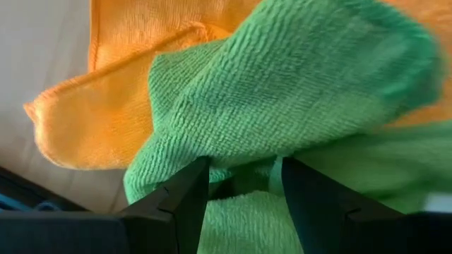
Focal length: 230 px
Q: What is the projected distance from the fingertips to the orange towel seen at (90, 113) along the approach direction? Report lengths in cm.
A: Approx. 4.6cm
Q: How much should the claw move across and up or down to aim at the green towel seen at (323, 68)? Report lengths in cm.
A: Right: 2.8cm / up: 4.7cm
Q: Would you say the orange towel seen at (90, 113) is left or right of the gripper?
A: Left
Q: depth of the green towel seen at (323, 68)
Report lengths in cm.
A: Approx. 9.0cm
